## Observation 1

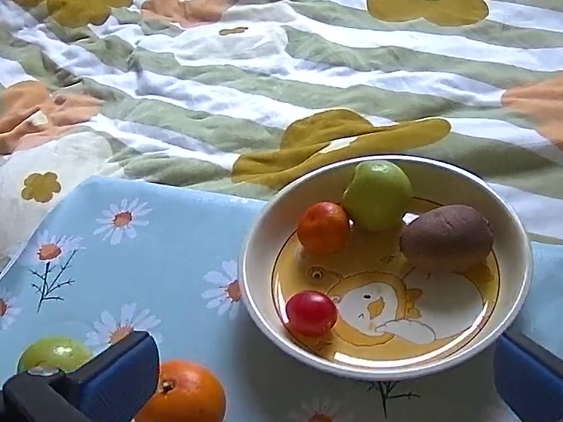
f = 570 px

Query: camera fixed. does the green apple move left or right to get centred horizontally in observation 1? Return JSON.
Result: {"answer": "left"}
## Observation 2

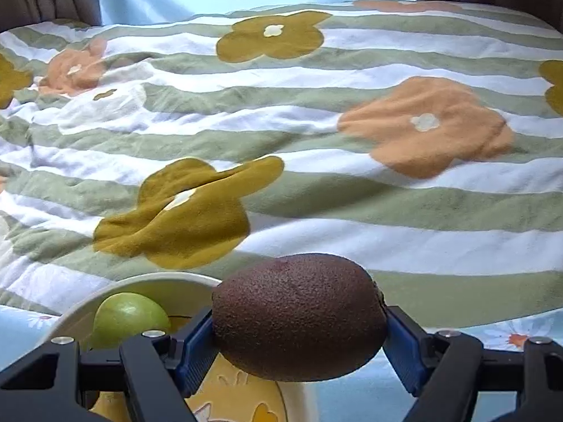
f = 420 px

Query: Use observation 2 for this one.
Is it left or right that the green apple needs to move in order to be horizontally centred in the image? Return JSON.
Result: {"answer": "right"}
